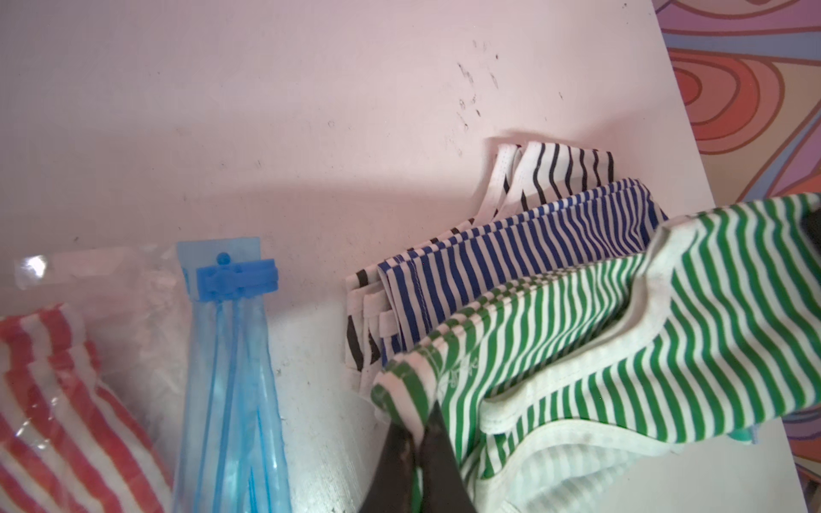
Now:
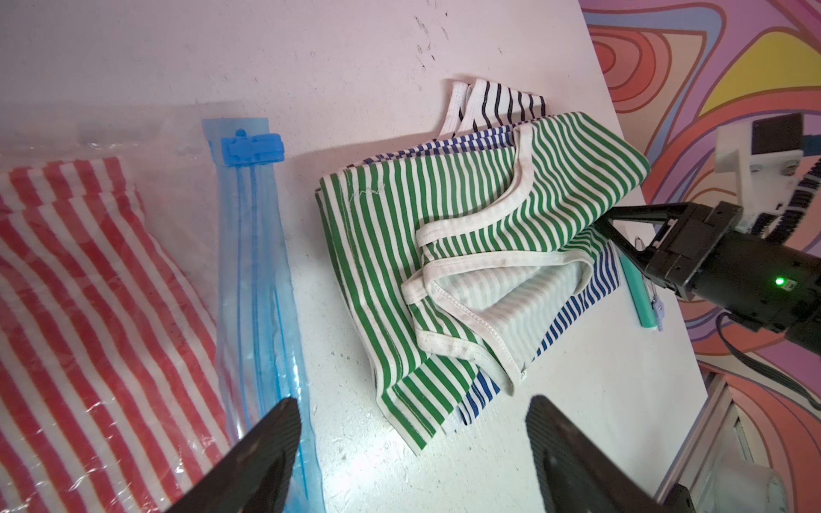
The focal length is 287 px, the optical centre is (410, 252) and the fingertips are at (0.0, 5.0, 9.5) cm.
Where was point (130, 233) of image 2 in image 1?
[68, 411]
